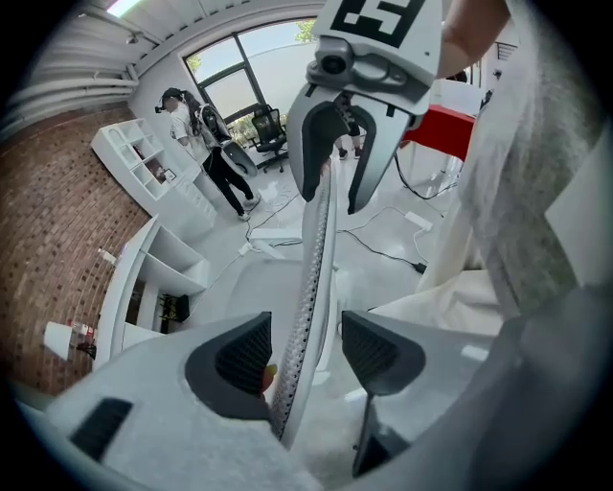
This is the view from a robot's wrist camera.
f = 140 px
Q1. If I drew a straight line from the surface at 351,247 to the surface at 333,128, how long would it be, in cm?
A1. 100.4 cm.

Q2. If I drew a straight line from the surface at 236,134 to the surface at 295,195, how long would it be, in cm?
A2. 203.4 cm.

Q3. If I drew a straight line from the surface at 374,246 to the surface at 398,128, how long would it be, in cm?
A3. 102.7 cm.

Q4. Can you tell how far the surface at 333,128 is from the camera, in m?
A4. 0.120 m.

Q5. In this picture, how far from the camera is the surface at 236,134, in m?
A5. 2.254 m.

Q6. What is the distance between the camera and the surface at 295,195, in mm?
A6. 1677 mm.

